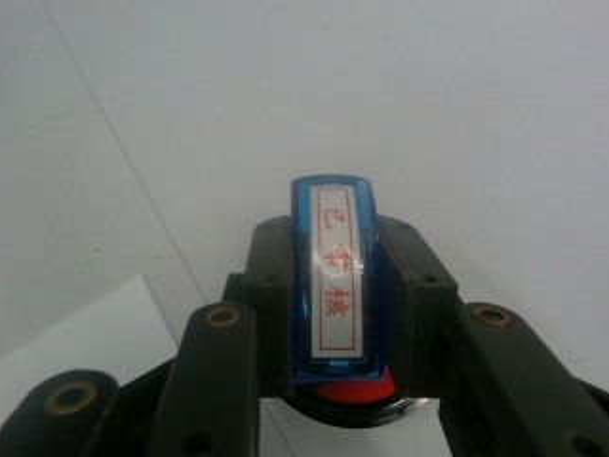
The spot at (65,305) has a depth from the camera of 15.4 cm.
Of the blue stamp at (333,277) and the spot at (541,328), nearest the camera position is the blue stamp at (333,277).
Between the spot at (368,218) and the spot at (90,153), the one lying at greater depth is the spot at (90,153).
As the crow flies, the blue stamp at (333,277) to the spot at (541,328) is 9.9 cm.
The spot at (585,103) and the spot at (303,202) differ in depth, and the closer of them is the spot at (303,202).
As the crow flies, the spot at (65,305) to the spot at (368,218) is 12.4 cm.
